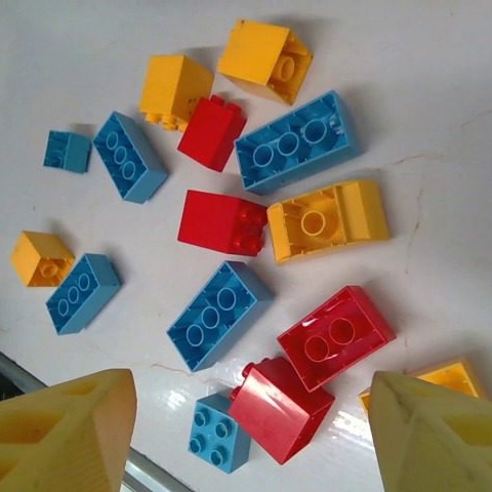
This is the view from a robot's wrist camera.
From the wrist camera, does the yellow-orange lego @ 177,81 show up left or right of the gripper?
left
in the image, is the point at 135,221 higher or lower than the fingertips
higher
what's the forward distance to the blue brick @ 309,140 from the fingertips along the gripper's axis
144 mm
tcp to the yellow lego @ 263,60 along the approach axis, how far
171 mm
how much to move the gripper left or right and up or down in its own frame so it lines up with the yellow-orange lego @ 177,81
left 47 mm; up 51 mm
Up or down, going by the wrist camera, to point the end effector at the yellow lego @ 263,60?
up
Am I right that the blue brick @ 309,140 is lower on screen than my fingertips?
no
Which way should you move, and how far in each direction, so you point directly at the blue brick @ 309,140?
right 29 mm; up 27 mm
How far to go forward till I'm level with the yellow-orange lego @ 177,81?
203 mm
